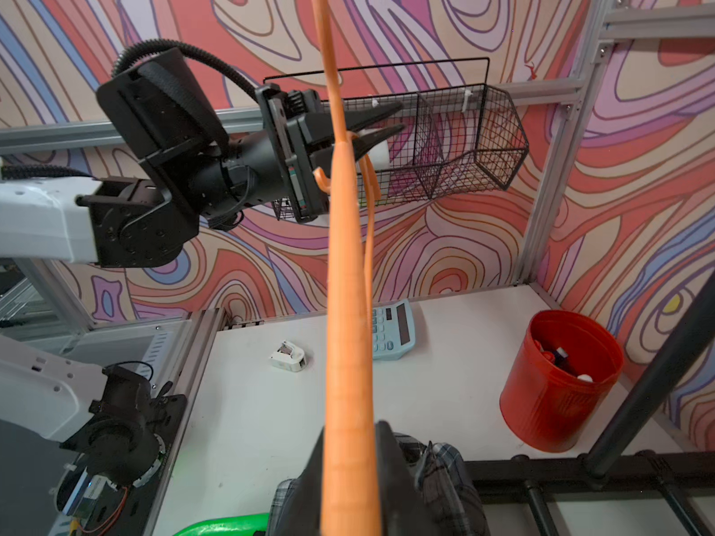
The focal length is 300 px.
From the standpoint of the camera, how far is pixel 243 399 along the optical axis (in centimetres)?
50.6

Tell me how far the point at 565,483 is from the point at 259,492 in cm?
43.5

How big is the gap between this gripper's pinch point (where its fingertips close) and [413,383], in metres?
0.45

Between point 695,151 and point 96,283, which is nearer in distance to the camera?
point 695,151

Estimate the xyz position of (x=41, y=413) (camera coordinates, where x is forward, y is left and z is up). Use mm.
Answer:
(306, 322, -138)

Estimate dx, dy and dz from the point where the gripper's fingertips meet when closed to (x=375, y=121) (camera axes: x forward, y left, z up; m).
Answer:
(0.140, -0.013, 0.158)

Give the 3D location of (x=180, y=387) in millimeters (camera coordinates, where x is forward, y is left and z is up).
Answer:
(529, 311, -195)

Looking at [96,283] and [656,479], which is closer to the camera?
[656,479]

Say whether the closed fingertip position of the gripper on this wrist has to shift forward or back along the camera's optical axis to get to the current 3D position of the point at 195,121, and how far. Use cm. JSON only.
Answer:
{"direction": "forward", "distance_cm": 14.0}

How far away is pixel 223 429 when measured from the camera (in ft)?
1.53

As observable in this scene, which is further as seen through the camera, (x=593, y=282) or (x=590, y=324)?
(x=593, y=282)

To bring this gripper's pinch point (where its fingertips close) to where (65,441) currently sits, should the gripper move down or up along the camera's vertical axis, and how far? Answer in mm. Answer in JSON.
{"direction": "down", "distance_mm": 126}

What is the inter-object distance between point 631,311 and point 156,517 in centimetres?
67.6

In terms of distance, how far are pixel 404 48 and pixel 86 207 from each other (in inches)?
18.50

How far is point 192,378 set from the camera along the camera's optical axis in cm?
54.3

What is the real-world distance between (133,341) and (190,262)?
19.4cm

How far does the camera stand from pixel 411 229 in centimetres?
65.3

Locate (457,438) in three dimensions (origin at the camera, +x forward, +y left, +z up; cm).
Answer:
(43.9, -14.7, -23.3)

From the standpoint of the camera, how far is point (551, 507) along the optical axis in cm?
8.1

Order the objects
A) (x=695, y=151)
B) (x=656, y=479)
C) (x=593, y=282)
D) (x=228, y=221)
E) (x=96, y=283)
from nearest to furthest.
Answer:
(x=228, y=221) < (x=656, y=479) < (x=695, y=151) < (x=593, y=282) < (x=96, y=283)

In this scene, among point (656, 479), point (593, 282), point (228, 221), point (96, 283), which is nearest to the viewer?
point (228, 221)

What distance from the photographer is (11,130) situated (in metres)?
0.46

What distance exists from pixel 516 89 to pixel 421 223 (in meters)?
0.27

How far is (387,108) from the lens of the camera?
234 millimetres

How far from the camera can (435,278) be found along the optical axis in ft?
2.40

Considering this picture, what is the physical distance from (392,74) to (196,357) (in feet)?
1.95

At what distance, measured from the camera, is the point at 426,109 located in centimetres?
50.2
